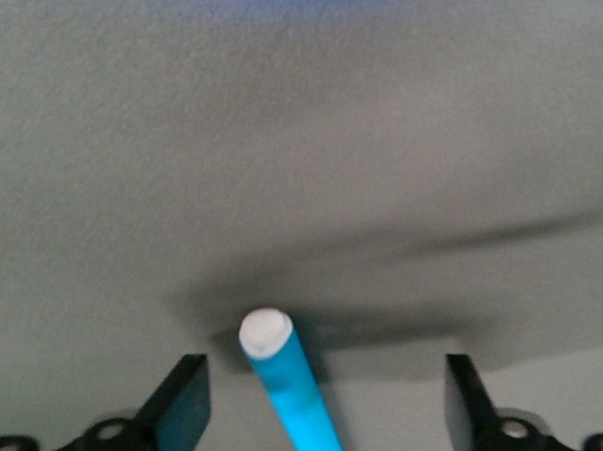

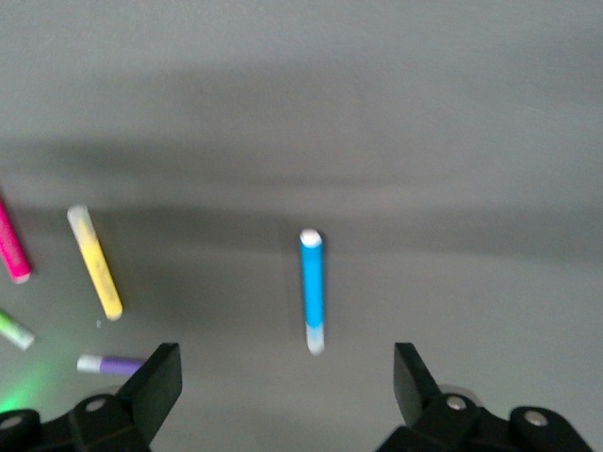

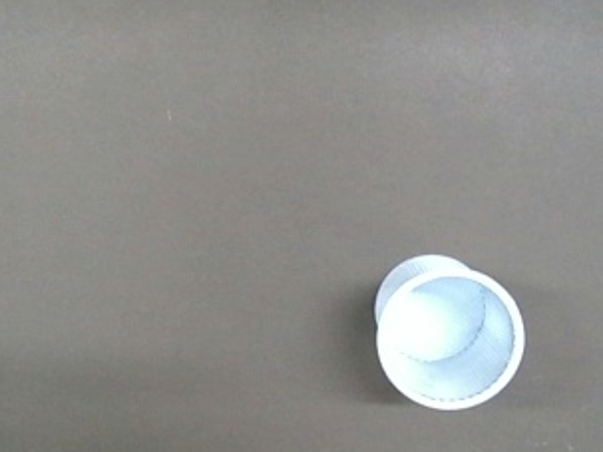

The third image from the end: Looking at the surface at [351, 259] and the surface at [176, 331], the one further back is the surface at [176, 331].
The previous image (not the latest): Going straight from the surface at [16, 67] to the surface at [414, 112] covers 11 inches.
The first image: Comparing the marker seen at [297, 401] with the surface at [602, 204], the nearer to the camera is the surface at [602, 204].
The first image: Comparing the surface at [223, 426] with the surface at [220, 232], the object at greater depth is the surface at [223, 426].
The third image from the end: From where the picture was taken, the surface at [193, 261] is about 5 inches away.
